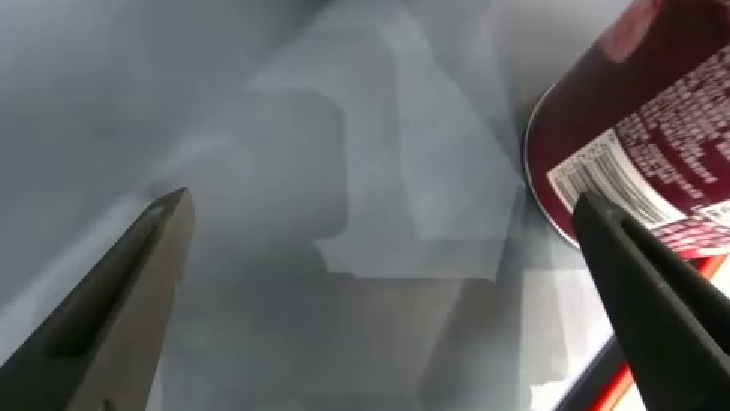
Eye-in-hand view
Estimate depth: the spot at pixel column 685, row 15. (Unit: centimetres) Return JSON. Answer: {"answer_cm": 8.6}
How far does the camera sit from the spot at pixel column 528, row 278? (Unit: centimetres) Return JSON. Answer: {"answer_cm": 14.4}
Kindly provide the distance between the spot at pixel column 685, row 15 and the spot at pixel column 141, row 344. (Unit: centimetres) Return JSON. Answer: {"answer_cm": 11.3}
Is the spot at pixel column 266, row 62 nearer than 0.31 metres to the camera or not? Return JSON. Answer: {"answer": true}
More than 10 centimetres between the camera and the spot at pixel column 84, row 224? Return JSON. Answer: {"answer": true}
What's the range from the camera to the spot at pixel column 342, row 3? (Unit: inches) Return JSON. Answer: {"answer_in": 6.6}
